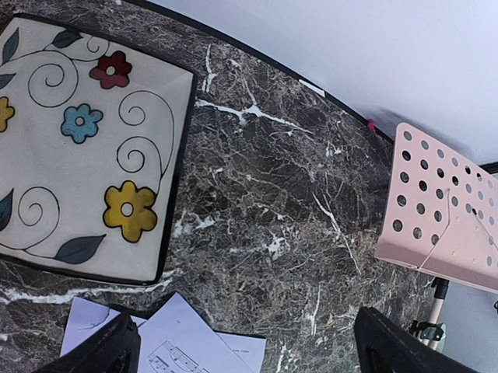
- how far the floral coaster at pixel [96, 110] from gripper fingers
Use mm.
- Roughly 207 millimetres
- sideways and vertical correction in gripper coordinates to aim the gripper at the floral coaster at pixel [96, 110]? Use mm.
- 130 millimetres to the left, 66 millimetres up
